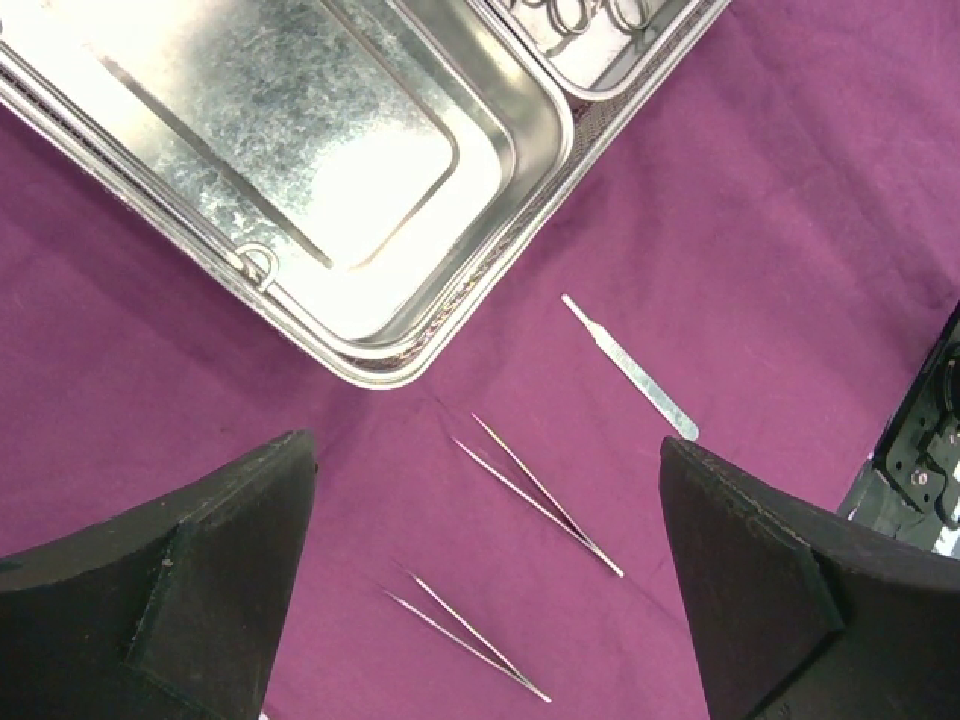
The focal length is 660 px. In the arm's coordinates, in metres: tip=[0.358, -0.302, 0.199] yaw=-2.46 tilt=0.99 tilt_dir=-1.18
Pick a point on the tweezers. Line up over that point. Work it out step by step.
Tweezers: at (560, 519)
Going straight down, the gripper lands at: (341, 424)
Gap right in the picture ≈ 0.121 m
Gap up in the picture ≈ -0.053 m
Picture right, in the arm's axes = (cos(yaw), sin(yaw)) = (cos(-2.46), sin(-2.46)) = (-0.777, -0.630)
Picture up, in the arm's axes = (-sin(yaw), cos(yaw)) = (0.630, -0.777)
Move = gap right · picture right + gap up · picture up = 0.121 · (-0.777, -0.630) + (-0.053) · (0.630, -0.777) = (-0.127, -0.035) m
New position = tip + move = (0.358, -0.302) + (-0.127, -0.035) = (0.231, -0.337) m
Distance to move = √((-0.127)² + (-0.035)²) = 0.132 m
Lined up to begin with (within 0.02 m)? 0.132 ≥ 0.02, so no
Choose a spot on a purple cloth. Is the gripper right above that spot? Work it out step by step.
Purple cloth: at (771, 238)
Going straight down, the gripper lands at: (341, 424)
Gap right in the picture ≈ 0.276 m
Gap up in the picture ≈ 0.118 m
Picture right, in the arm's axes = (cos(yaw), sin(yaw)) = (cos(-2.46), sin(-2.46)) = (-0.777, -0.630)
Picture up, in the arm's axes = (-sin(yaw), cos(yaw)) = (0.630, -0.777)
Move = gap right · picture right + gap up · picture up = 0.276 · (-0.777, -0.630) + 0.118 · (0.630, -0.777) = (-0.140, -0.266) m
New position = tip + move = (0.358, -0.302) + (-0.140, -0.266) = (0.218, -0.568) m
Distance to move = √((-0.140)² + (-0.266)²) = 0.301 m
Lined up (within 0.02 m)? 0.301 ≥ 0.02, so no
